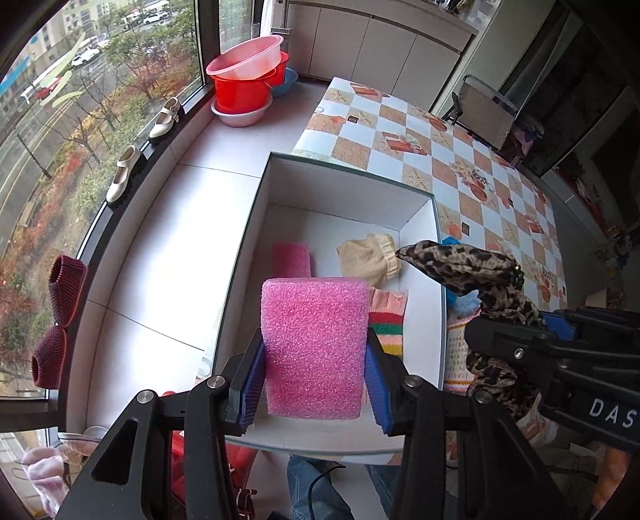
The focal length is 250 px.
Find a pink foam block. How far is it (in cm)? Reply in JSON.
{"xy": [312, 320], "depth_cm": 10.1}
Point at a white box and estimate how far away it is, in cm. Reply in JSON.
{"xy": [319, 205], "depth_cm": 32.6}
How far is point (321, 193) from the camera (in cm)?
30.2
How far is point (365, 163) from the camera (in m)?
0.39
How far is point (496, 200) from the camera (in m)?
0.44
